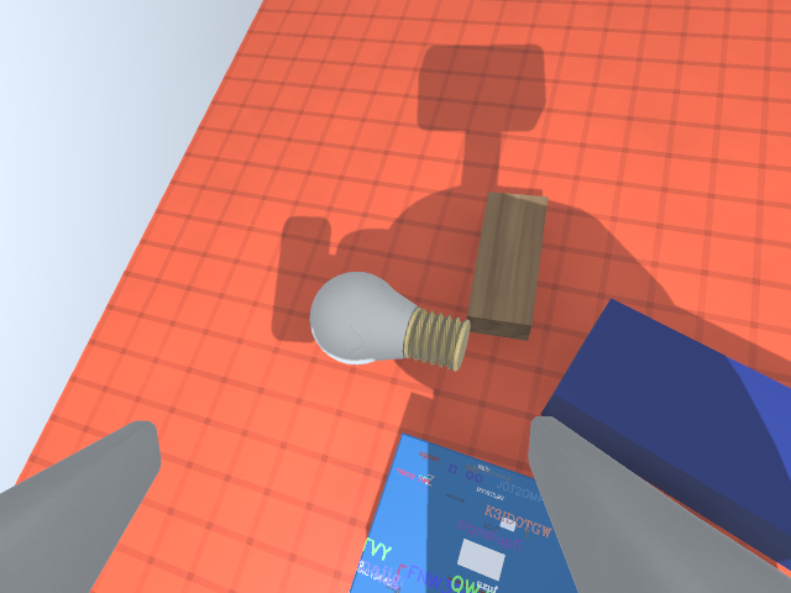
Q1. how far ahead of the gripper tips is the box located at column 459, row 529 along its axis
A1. about 5.1 centimeters

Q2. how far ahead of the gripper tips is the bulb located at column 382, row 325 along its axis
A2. about 10.5 centimeters

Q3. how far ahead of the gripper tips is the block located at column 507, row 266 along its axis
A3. about 12.7 centimeters

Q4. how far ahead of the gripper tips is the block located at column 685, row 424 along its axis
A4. about 4.7 centimeters

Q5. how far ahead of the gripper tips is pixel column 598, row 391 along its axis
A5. about 5.9 centimeters

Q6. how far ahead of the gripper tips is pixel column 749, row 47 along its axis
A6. about 21.1 centimeters

